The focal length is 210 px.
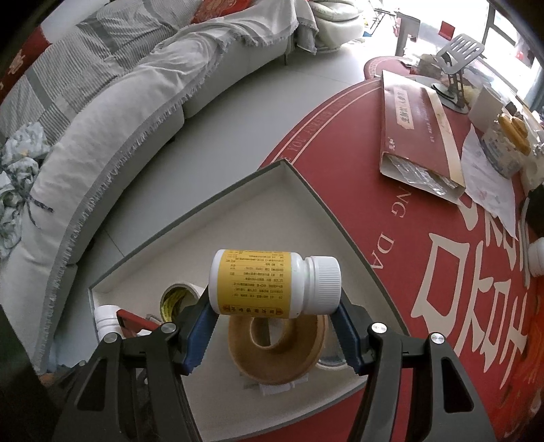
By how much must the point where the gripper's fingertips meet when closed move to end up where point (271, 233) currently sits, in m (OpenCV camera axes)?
(-0.004, -0.036, 0.078)

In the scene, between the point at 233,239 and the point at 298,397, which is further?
the point at 233,239

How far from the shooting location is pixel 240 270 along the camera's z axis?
9.1 centimetres

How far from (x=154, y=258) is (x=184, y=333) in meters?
0.168

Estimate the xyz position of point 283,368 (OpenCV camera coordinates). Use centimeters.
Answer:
(0.6, 9.2, 12.1)

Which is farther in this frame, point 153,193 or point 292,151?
point 153,193

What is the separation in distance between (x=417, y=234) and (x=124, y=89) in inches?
34.11

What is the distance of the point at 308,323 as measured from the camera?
130 mm

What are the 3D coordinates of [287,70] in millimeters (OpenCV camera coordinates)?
(86, -1098, 1110)

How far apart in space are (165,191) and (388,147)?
0.867 m

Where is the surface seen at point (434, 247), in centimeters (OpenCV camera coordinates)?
(17.7, 1.6, 18.3)

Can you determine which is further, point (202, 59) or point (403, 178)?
point (202, 59)

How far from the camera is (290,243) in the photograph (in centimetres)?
20.1

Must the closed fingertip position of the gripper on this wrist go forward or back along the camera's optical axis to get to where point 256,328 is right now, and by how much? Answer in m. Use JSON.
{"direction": "forward", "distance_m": 0.020}

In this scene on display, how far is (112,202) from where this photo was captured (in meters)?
0.629

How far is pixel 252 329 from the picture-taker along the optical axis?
0.147 meters

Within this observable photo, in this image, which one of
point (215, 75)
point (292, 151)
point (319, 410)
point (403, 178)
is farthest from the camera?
point (215, 75)

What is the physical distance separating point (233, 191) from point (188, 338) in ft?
0.496

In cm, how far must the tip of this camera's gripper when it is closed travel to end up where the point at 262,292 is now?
4.3

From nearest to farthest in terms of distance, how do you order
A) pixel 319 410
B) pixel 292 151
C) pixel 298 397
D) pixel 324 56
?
pixel 319 410
pixel 298 397
pixel 292 151
pixel 324 56

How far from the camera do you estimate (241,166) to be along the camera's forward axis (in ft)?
2.698

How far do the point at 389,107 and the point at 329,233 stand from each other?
230 millimetres

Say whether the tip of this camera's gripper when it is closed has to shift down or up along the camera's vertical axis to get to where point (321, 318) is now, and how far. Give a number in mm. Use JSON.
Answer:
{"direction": "down", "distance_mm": 20}

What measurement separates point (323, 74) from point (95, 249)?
5.514ft

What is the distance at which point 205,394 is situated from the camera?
0.152 m

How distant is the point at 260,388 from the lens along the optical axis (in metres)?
0.138

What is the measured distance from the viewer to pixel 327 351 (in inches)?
5.85
